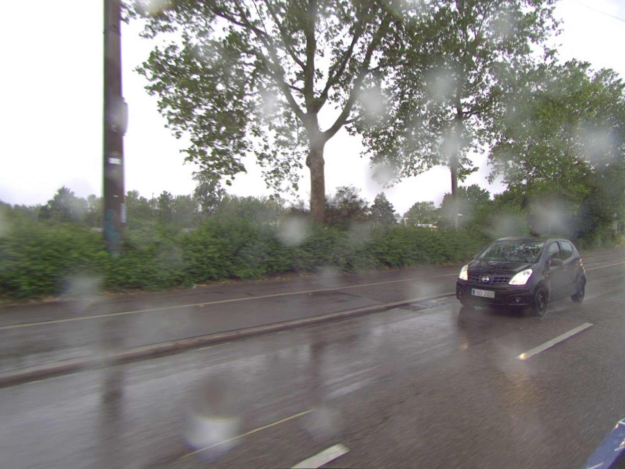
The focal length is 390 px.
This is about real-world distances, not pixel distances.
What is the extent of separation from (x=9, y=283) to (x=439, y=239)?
14591 mm

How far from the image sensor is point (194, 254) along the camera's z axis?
9.70 m

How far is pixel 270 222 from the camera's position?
12.4 meters

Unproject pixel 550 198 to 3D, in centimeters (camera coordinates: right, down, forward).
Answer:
(1751, -252, 2819)

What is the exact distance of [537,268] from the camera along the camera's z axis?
23.5 feet

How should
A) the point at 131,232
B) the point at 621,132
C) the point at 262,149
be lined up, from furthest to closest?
the point at 621,132, the point at 262,149, the point at 131,232

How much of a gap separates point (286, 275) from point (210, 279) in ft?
7.94

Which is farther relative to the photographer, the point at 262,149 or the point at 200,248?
the point at 262,149

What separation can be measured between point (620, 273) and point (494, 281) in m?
10.7

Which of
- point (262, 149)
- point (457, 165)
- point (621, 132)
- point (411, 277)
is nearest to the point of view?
point (411, 277)

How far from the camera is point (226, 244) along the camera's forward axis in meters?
10.4

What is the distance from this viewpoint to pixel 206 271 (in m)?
9.95

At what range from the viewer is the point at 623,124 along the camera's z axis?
27996 mm

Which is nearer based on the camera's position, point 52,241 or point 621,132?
point 52,241

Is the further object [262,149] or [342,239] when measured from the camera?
[262,149]

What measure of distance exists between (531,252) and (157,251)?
9061 millimetres

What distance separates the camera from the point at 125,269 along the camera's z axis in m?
8.79

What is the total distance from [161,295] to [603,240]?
3722 cm

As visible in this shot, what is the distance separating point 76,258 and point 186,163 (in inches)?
205

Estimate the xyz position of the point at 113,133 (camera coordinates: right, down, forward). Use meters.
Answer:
(-4.52, -2.20, 8.87)

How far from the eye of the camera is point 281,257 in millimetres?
11174

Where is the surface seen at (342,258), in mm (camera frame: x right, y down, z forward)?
(996, 741, 12671)

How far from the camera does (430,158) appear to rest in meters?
23.9
